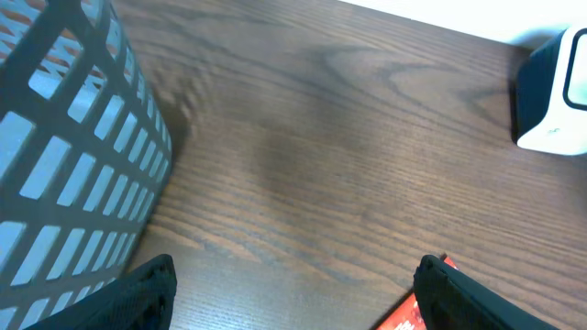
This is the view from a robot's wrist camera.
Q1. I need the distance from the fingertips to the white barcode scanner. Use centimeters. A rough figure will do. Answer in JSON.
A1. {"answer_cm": 36}

